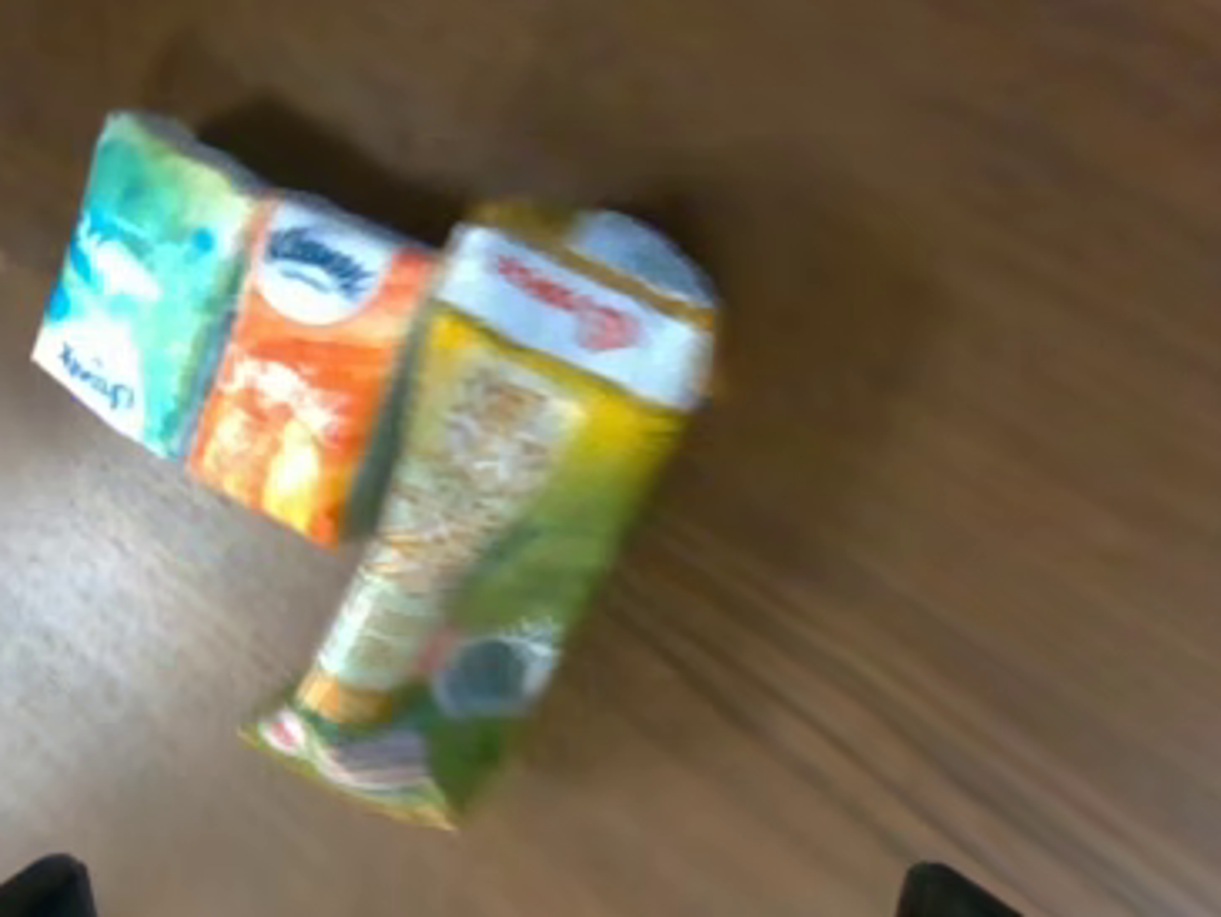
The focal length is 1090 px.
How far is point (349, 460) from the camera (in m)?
0.25
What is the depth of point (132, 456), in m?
0.33
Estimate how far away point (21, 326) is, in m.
0.34
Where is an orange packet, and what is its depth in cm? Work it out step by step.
Location: (332, 292)
Endpoints: (256, 507), (352, 218)
Size in the image = √((352 − 256)² + (507 − 218)²) = 305 px
Actual size ≈ 7.4 cm
Depth = focal length × actual size / size in the image = 1090 × 7.4 / 305 = 26.4 cm
